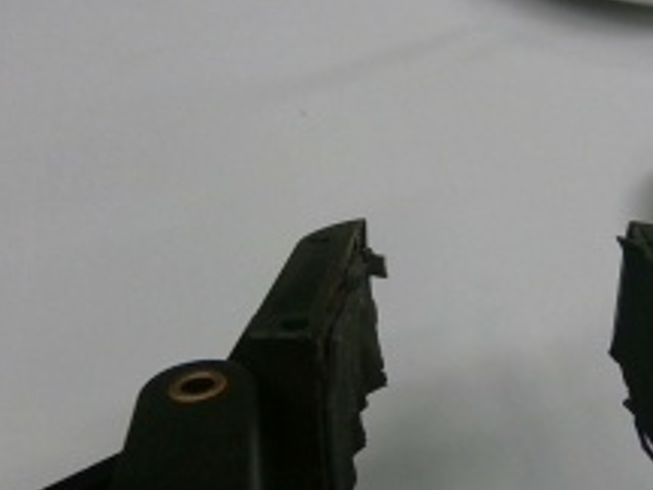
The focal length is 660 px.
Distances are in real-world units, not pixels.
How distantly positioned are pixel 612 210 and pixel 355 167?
88 millimetres

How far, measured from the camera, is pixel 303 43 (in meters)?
0.283

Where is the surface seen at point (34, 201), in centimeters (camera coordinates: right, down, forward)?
(-9.5, -1.5, 23.7)

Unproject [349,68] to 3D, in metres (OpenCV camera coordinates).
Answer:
(0.010, -0.071, 0.268)

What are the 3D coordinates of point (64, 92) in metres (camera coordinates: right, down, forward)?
(-0.101, -0.060, 0.278)

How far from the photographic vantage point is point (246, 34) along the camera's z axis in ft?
0.957

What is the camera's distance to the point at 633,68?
0.249 meters

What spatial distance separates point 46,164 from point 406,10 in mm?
159

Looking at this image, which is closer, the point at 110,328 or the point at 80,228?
the point at 110,328

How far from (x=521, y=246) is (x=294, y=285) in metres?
0.126

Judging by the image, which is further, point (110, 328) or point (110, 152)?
point (110, 152)

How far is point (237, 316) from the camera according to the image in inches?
7.62

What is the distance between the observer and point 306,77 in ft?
0.877

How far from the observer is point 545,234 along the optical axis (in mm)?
198

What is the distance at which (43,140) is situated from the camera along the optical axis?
0.258 meters

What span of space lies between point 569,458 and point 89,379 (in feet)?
0.417

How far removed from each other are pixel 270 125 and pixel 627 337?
179 millimetres

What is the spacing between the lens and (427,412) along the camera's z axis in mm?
165

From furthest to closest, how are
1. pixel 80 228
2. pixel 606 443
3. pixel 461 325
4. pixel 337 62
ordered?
pixel 337 62 → pixel 80 228 → pixel 461 325 → pixel 606 443

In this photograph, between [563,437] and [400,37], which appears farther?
[400,37]

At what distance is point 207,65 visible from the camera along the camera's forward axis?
0.917ft

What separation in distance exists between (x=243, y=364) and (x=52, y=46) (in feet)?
0.869

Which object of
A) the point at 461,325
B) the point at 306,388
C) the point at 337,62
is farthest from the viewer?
the point at 337,62
